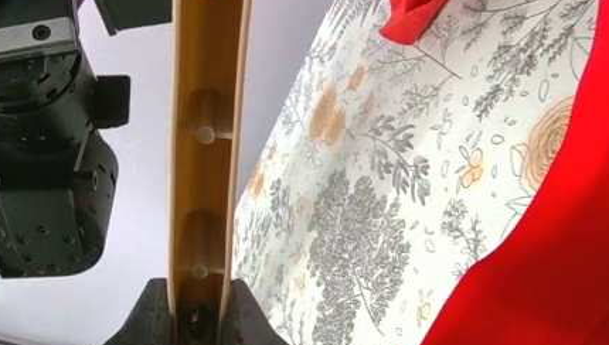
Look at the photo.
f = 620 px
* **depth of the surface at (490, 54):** 30.9 cm
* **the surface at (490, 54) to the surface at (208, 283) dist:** 23.3 cm
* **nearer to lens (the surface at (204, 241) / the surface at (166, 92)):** the surface at (204, 241)
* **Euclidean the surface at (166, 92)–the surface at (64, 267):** 37.0 cm
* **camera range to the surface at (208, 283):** 11.4 cm
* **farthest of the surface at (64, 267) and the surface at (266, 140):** the surface at (266, 140)
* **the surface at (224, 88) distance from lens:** 10.3 cm
